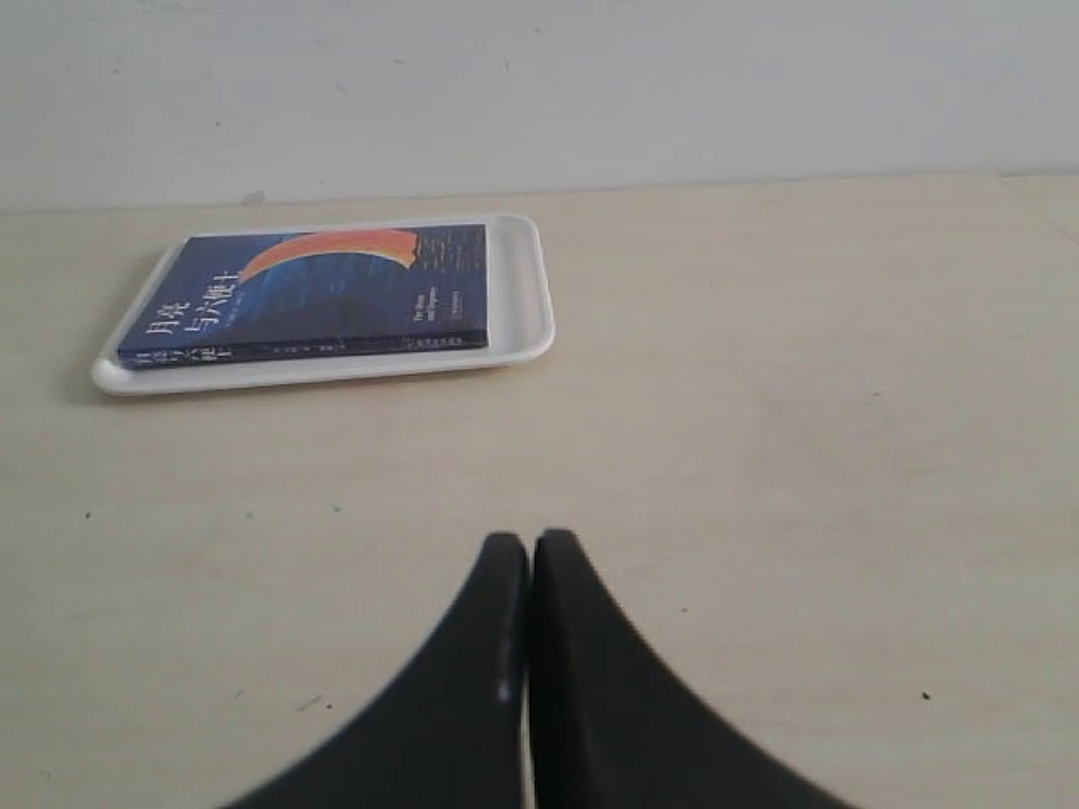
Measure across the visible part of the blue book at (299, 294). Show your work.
Actual span ~ 21.0 cm
Opposite edges: (147, 304), (485, 283)
Apparent span = sqrt((485 - 147)**2 + (304 - 283)**2) = 339 px
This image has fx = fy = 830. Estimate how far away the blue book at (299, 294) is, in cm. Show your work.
Depth = focal length * actual span / apparent span = 830 * 21.0 / 339 = 51.4 cm
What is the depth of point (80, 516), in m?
0.388
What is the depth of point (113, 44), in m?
0.603
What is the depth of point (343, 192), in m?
0.673
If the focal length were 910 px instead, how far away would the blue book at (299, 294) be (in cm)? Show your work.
Depth = focal length * actual span / apparent span = 910 * 21.0 / 339 = 56.4 cm
